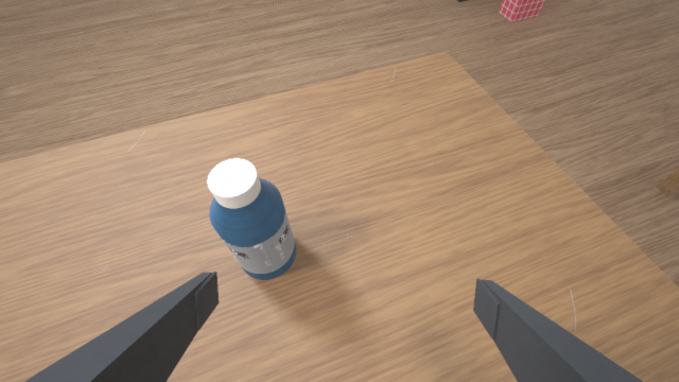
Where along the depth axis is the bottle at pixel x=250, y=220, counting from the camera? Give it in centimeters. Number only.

21

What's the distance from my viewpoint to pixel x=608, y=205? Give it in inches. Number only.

55

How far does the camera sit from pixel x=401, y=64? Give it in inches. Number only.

18

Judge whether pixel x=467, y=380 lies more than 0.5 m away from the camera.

No

